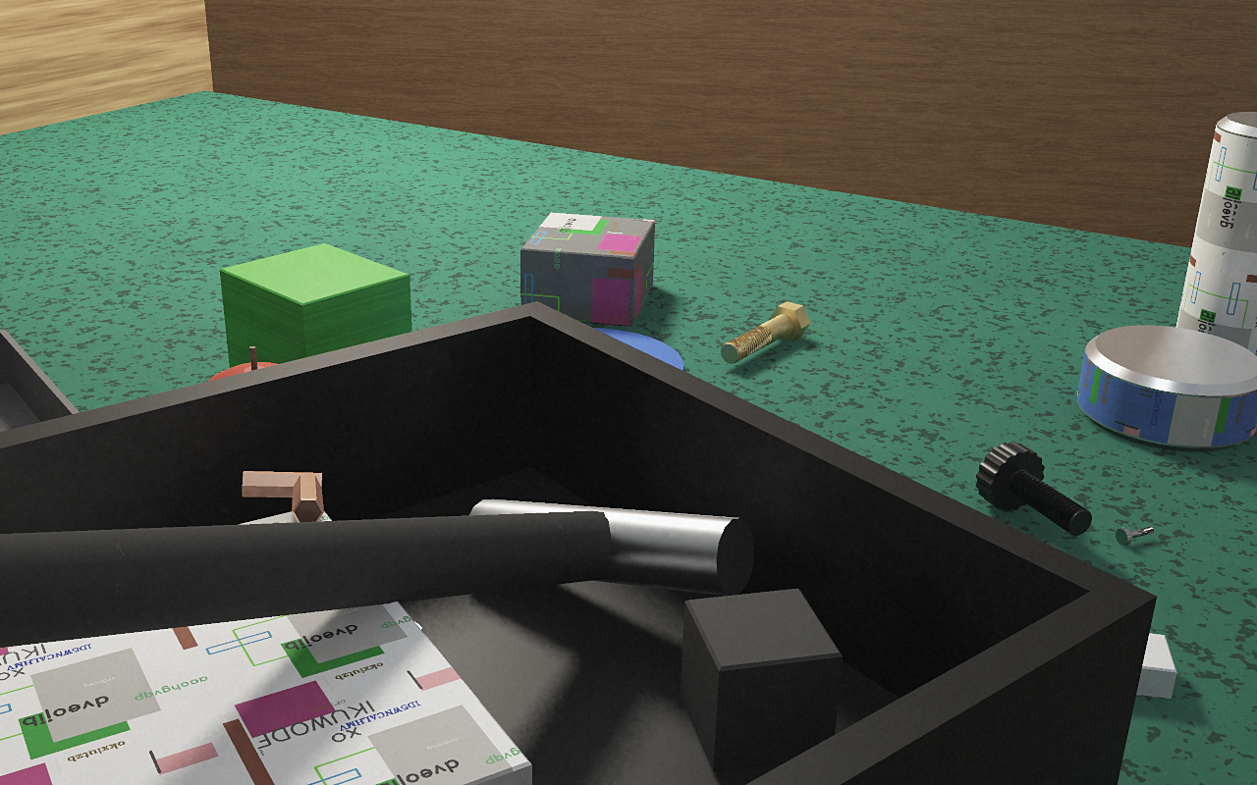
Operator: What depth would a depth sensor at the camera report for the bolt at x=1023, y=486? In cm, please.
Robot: It's about 57.1 centimeters away.
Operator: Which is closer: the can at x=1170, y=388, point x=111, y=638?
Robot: Point x=111, y=638 sits closer.
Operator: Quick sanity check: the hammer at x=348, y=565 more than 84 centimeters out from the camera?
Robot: no
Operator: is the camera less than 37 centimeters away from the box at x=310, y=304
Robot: no
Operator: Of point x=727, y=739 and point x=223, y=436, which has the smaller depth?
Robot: Point x=727, y=739, by the look of it.
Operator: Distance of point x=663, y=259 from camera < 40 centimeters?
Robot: no
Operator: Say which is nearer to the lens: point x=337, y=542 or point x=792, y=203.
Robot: Point x=337, y=542 is the nearer one.
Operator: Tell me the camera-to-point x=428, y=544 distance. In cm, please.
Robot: It's 40.0 centimeters away.
